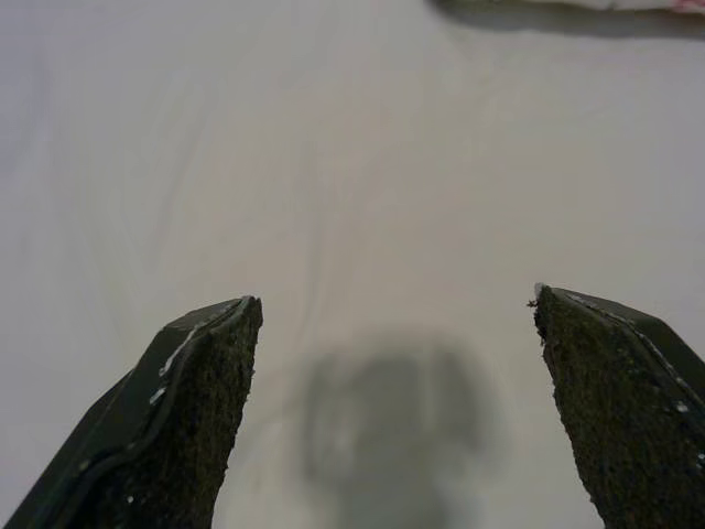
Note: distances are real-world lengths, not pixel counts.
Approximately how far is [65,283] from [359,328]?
0.218 meters

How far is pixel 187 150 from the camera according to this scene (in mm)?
343

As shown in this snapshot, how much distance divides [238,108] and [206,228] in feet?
0.338

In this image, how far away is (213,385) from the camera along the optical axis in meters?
0.079

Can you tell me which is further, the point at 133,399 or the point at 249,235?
the point at 249,235

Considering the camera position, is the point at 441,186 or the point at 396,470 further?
the point at 441,186

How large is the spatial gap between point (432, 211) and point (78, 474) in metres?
0.252

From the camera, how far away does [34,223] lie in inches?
13.59

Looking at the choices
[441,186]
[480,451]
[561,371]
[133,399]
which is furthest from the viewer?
[441,186]

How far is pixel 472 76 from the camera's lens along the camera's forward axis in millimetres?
300

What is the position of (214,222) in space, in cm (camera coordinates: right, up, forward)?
(-9.9, 3.0, 31.5)

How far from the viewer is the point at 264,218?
1.009 ft

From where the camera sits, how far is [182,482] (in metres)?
0.068

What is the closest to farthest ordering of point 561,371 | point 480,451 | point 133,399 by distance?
point 133,399, point 561,371, point 480,451

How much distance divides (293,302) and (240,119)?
15.7cm

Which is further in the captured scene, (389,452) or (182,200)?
(182,200)

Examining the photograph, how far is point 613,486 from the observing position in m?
0.075

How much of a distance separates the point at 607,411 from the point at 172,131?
1.180 feet

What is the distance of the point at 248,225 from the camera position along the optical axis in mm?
308

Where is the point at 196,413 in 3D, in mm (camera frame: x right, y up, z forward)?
(-26, -24, 72)

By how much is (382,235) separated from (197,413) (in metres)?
0.222

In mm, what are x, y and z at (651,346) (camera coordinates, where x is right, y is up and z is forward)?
(46, -13, 69)

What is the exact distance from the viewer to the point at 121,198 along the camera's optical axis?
338 millimetres
